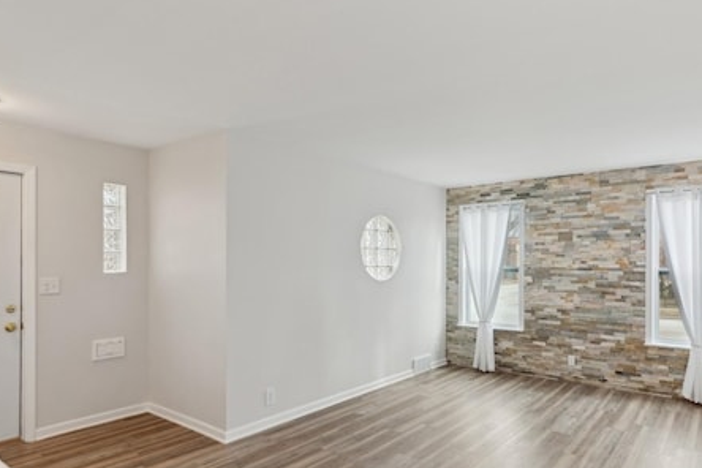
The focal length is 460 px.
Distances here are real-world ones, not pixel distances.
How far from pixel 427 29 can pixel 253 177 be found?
7.33ft

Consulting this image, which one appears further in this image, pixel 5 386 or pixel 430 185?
pixel 430 185

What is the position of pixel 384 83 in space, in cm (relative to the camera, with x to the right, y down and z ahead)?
(21, -89, 278)

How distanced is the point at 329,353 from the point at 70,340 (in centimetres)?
220

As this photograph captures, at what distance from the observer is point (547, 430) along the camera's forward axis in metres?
3.67

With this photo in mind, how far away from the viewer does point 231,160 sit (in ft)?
12.6

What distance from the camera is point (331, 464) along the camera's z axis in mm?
3178

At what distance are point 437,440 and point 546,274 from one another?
2.74 metres

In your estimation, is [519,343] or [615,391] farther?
[519,343]

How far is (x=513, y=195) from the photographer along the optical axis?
573 cm

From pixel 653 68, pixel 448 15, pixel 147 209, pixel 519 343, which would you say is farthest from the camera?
pixel 519 343

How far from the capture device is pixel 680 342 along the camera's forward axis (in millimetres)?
4524

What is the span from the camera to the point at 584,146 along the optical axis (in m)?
4.01

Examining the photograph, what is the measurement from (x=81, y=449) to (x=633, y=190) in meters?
5.66

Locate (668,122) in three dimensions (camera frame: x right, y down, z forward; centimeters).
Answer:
(238, -83, 330)

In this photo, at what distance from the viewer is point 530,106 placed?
10.1 feet

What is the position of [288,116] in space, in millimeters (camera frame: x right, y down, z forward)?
(-434, -844, 3454)

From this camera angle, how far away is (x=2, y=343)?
3781 mm

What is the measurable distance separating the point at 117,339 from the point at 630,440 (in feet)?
14.6

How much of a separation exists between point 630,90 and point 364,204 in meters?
2.88

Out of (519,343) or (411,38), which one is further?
(519,343)

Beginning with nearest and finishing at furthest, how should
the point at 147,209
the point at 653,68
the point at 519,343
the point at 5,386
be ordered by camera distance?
the point at 653,68, the point at 5,386, the point at 147,209, the point at 519,343

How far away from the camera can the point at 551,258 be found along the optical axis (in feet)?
17.6
